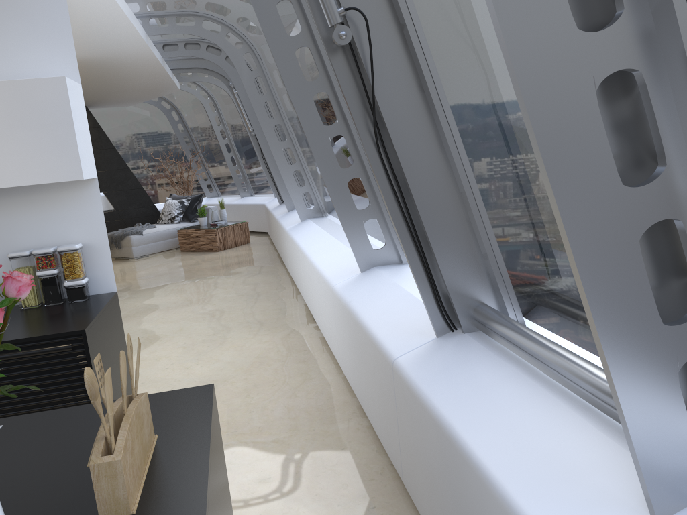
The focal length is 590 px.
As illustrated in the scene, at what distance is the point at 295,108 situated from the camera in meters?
3.79

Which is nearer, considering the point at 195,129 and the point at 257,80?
the point at 257,80

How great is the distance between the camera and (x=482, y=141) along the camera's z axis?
2.05m

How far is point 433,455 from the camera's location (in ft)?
6.91

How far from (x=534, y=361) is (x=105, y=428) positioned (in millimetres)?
1395

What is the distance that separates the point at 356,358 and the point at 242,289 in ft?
13.1

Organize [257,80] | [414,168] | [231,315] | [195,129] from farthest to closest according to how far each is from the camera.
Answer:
[195,129], [257,80], [231,315], [414,168]

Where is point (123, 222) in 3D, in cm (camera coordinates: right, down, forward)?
(-460, -74, 1245)

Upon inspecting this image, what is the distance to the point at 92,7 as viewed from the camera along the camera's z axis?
194 inches

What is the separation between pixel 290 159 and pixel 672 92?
7.76m

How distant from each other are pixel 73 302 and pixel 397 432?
1.94 metres

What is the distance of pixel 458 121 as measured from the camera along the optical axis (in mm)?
2172

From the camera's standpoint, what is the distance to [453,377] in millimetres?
2187

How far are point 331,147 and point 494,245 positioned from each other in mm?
1796

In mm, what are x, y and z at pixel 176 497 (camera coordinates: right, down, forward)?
(-352, 506, 1252)

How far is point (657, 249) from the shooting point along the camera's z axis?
48.9 inches

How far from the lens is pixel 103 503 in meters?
1.19

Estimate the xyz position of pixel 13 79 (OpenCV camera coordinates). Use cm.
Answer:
(-178, -96, 322)

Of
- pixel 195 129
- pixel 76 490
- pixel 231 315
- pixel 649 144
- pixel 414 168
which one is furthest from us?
pixel 195 129

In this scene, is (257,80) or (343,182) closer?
(343,182)

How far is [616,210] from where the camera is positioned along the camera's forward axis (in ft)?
3.67

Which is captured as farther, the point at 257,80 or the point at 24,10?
the point at 257,80

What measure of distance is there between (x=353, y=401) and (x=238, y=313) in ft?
8.76
